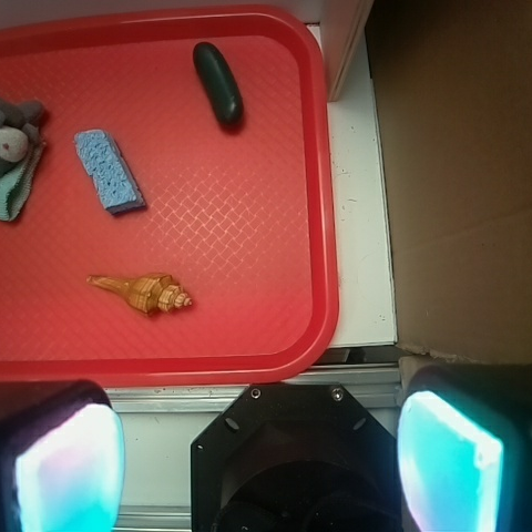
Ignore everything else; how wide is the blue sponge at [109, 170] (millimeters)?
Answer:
27mm.
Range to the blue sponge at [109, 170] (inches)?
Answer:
10.6in.
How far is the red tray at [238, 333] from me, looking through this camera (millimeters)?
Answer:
277mm.
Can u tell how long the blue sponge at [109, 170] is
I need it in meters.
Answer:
0.068m.
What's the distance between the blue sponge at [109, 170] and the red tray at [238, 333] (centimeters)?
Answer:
15.6cm.
